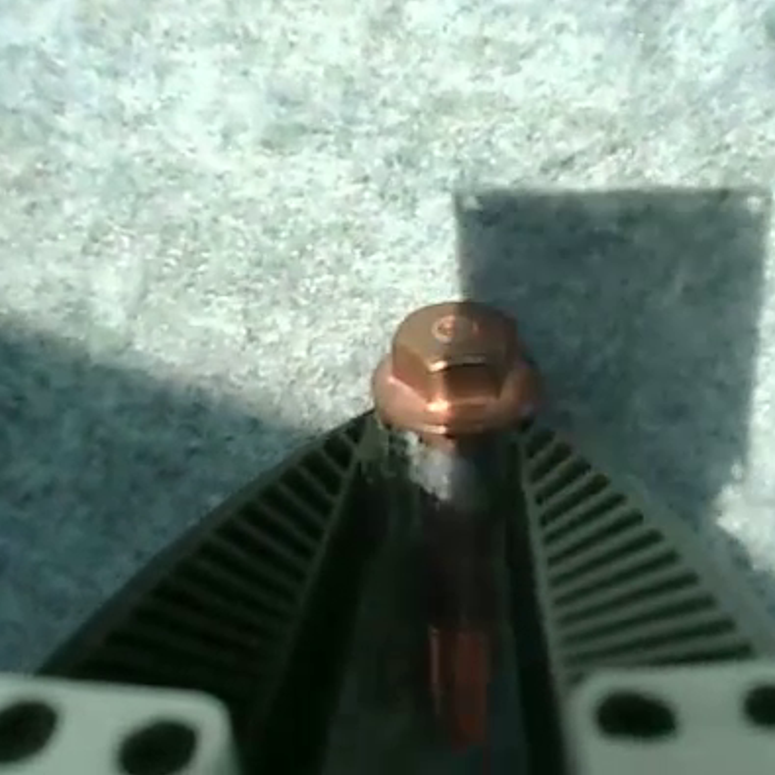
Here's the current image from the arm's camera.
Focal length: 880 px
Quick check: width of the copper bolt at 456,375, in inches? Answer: That'd be about 0.8in.
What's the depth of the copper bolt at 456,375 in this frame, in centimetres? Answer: The depth is 10.2cm.
